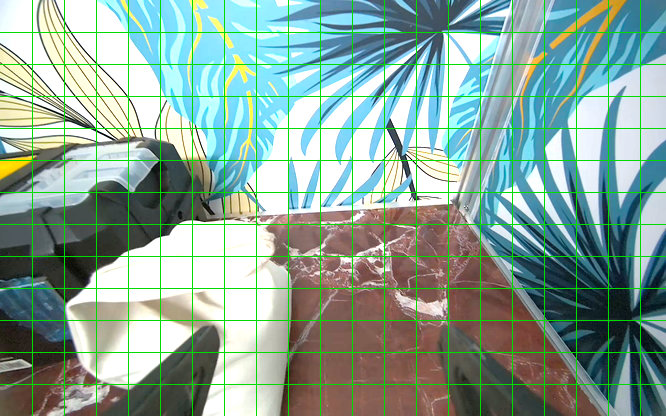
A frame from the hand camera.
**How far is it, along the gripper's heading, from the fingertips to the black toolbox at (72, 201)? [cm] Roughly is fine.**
Around 12 centimeters

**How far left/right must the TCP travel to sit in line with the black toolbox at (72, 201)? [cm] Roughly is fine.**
Left 22 centimeters

